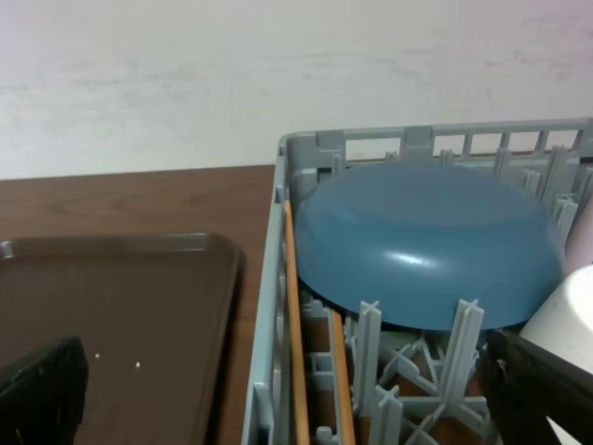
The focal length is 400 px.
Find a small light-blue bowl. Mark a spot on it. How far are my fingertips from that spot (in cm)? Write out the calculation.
Where the fingertips would meet: pixel (276, 367), depth ~ 9.5 cm
Small light-blue bowl: pixel (421, 236), depth ~ 24.1 cm
Ahead = object depth - fingertip depth = 24.1 - 9.5 = 14.6 cm
Right of the fingertips ~ 8.8 cm
Down from the fingertips ~ -2.5 cm
Straight-line distance = sqrt(ahead**2 + right**2 + down**2) = sqrt(14.6**2 + 8.8**2 + (-2.5)**2) = 17.2 cm
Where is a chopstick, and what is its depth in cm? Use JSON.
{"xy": [295, 328], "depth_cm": 24.6}
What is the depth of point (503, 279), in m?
0.224
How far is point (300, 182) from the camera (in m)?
0.453
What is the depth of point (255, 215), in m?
0.493
